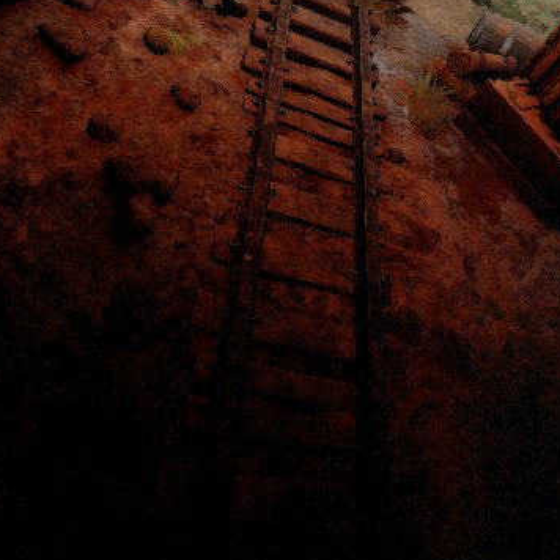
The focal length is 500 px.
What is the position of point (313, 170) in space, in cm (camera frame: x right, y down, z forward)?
(22, -72, 321)

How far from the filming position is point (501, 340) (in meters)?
3.15

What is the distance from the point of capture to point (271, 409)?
2.41m

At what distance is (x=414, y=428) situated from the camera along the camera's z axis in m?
2.65

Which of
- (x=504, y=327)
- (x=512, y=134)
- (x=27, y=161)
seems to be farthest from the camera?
(x=512, y=134)

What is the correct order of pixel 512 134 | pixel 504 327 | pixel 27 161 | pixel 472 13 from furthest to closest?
pixel 472 13, pixel 512 134, pixel 504 327, pixel 27 161

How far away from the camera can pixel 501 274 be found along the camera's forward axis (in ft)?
11.2

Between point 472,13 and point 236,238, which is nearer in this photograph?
point 236,238

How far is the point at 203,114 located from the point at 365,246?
1.30m

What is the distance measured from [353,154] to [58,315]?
6.88 feet

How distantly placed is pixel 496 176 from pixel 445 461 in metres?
2.30

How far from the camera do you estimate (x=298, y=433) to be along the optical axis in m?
2.41

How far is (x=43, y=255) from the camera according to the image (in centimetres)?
237

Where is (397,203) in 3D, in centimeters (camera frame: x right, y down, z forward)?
(80, -53, 336)

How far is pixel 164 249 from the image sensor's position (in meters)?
2.55

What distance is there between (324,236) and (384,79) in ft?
6.42

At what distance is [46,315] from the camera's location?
2.28m

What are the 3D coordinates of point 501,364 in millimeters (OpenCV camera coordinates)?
(1317, 484, 3061)

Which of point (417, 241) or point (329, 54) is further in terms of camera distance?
point (329, 54)

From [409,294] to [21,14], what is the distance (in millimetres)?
2875

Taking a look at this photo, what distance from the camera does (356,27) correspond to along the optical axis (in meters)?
4.14

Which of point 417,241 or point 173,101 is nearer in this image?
point 173,101

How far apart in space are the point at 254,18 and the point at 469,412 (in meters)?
3.30
